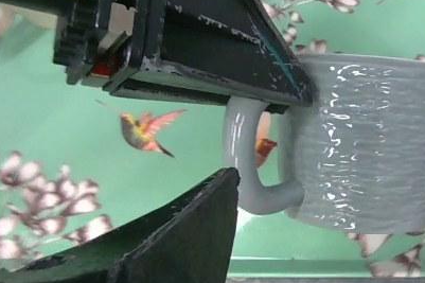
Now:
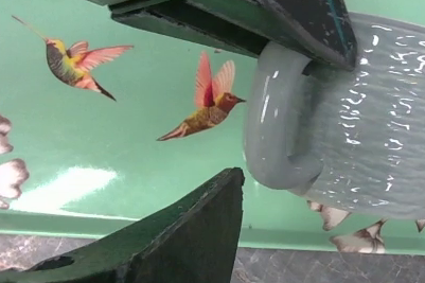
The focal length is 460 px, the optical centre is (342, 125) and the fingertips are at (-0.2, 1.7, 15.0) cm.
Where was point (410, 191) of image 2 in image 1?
[384, 207]
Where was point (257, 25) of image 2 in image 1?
[198, 87]
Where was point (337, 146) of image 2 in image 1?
[313, 173]
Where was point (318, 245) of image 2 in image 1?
[355, 272]
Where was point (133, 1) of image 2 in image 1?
[109, 83]
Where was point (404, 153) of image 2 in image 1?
[371, 173]
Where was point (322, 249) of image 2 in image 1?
[360, 276]
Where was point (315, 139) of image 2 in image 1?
[297, 168]
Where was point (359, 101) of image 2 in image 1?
[328, 131]
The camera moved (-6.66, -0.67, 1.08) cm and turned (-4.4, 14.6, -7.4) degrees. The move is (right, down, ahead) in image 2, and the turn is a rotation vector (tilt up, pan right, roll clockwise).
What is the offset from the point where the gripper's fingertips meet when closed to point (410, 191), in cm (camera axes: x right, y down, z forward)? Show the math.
Match in image 1: (384, 207)
Lens distortion: small
Corrected for the turn = (384, 207) rotated by (4.4, -14.6, 7.4) degrees = (258, 169)
Disparity in x = 258 - 410 = -152 px
Pixels from centre = 258 - 342 = -84 px
Depth = (focal length × move right - pixels from centre × move ahead) / disparity = (460 × (-6.66) - (-84) × 1.08) / (-152) = (-3063.6 - (-90.72)) / (-152) = -2972.88 / (-152) = 19.6 cm
Right of the camera = (x - centre x) × depth / focal length = (410 - 342) × 19.6 / 460 = 2.9 cm
Down from the camera = (y - centre y) × depth / focal length = (191 - 125) × 19.6 / 460 = 2.8 cm
From the fingertips = (right, down, depth) - fingertips = (2.9, 2.8, 19.6) - (-0.2, 1.7, 15.0) = (3.1, 1.1, 4.6) cm
Would closing now pinch that exact spot? no
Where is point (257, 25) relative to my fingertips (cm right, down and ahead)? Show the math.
Match in image 1: (198, 87)
Lens distortion: small
Corrected for the turn = (198, 87) rotated by (4.4, -14.6, 7.4) degrees = (62, 15)
Disparity in x = 62 - 257 = -195 px
Pixels from centre = 62 - 342 = -280 px
Depth = (focal length × move right - pixels from centre × move ahead) / disparity = (460 × (-6.66) - (-280) × 1.08) / (-195) = (-3063.6 - (-302.4)) / (-195) = -2761.2 / (-195) = 14.2 cm
Right of the camera = (x - centre x) × depth / focal length = (257 - 342) × 14.2 / 460 = -2.6 cm
Down from the camera = (y - centre y) × depth / focal length = (25 - 125) × 14.2 / 460 = -3.1 cm
From the fingertips = (right, down, depth) - fingertips = (-2.6, -3.1, 14.2) - (-0.2, 1.7, 15.0) = (-2.4, -4.8, -0.8) cm
Would closing now pinch that exact spot? no
